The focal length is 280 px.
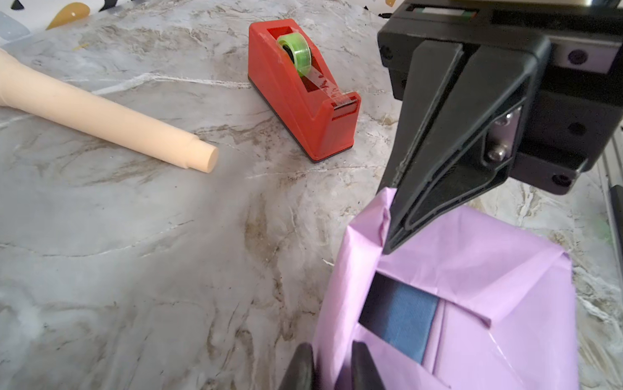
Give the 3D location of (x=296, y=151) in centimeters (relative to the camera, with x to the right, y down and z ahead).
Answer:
(-1.5, -4.5, 32.3)

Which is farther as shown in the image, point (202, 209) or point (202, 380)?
point (202, 209)

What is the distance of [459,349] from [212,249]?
201mm

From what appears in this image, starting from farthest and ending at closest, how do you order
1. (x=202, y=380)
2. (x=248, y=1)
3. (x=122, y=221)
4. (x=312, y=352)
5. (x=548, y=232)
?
(x=248, y=1), (x=548, y=232), (x=122, y=221), (x=202, y=380), (x=312, y=352)

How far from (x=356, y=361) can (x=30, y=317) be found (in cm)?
23.4

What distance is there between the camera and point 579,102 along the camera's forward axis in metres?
0.105

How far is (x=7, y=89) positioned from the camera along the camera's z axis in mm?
259

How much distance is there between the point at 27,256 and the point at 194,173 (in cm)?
12.7

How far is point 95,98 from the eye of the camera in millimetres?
269

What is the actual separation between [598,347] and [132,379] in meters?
0.409

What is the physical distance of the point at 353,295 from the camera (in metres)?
0.083

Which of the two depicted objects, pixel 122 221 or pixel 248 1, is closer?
pixel 122 221

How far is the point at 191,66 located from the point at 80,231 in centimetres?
22.3

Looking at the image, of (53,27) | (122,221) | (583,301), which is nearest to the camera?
(122,221)

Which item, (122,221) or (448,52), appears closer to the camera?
(448,52)

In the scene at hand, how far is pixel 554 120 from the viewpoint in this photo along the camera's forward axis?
11.5 cm

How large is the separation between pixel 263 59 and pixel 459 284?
11.67 inches

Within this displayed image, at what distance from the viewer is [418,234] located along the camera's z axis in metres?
0.131

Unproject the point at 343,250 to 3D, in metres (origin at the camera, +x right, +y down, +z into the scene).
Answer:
(0.010, 0.017, 0.089)

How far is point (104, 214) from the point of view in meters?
0.248

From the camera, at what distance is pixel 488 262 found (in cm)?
12.3

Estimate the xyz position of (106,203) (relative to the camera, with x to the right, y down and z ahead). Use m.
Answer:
(-0.171, 0.007, 0.253)

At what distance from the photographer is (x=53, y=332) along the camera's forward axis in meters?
0.199
